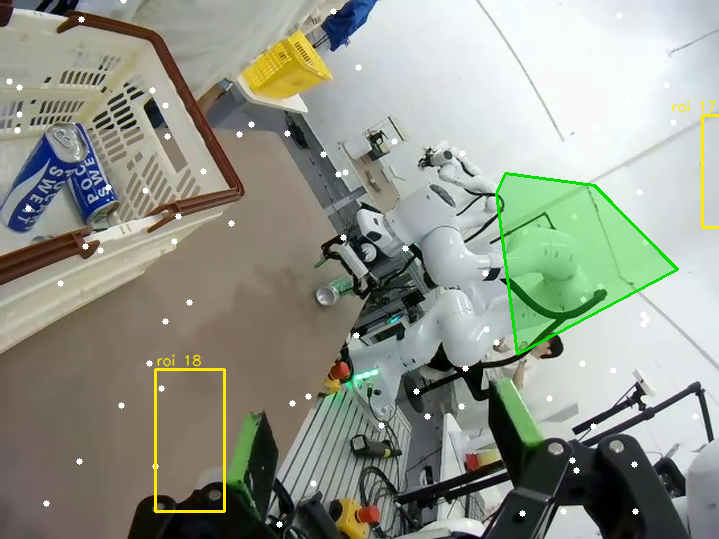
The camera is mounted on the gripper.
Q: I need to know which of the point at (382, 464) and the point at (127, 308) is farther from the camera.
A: the point at (382, 464)
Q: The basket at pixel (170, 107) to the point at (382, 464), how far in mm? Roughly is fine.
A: 1030 millimeters
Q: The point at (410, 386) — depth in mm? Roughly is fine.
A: 3495 millimeters
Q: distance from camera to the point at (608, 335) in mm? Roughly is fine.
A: 3391 millimeters
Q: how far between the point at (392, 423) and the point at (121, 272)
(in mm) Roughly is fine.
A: 1059 millimeters
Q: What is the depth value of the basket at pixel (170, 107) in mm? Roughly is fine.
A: 412 millimeters
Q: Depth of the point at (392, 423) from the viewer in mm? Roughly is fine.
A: 1255 millimeters
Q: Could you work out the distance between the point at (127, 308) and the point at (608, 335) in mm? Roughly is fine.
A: 3997 millimeters
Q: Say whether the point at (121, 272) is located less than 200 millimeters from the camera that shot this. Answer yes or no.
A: no
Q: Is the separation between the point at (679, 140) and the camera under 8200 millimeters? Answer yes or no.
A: yes
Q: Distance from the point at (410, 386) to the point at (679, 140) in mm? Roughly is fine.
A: 3911 millimeters
